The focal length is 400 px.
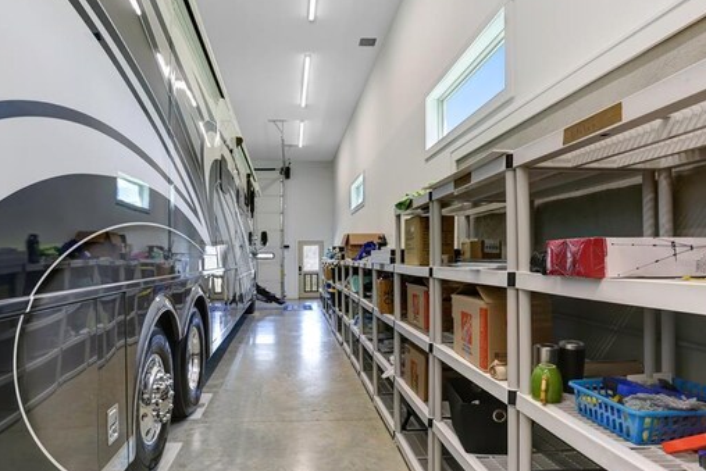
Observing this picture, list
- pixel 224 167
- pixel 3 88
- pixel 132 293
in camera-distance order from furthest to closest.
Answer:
1. pixel 224 167
2. pixel 132 293
3. pixel 3 88

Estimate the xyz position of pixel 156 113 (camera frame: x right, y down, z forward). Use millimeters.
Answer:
(-1033, -637, 2052)

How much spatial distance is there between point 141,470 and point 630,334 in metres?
2.39

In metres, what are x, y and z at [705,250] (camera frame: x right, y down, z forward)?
(0.85, 0.04, 1.06)

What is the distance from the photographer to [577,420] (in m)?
1.15

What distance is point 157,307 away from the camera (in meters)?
2.00

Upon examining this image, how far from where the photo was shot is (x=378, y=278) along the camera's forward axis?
12.0 feet

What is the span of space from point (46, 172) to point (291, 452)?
7.00ft

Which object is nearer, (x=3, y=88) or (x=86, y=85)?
(x=3, y=88)

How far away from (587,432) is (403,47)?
453 cm

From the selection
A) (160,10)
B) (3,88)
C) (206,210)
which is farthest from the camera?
(206,210)

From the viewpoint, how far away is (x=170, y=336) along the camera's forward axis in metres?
2.39

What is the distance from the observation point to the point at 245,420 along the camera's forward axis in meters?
2.94

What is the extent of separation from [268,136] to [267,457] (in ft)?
27.9

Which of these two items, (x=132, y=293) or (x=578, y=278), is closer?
(x=578, y=278)

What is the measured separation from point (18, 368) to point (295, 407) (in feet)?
8.28

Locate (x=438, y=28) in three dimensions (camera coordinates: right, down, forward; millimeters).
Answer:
(715, -1772, 3627)

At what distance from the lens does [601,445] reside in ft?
3.29

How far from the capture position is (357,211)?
25.3 ft

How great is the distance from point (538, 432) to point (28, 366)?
2.22 meters

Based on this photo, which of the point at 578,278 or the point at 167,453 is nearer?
the point at 578,278

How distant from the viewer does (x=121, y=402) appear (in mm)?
1576

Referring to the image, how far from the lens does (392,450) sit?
101 inches
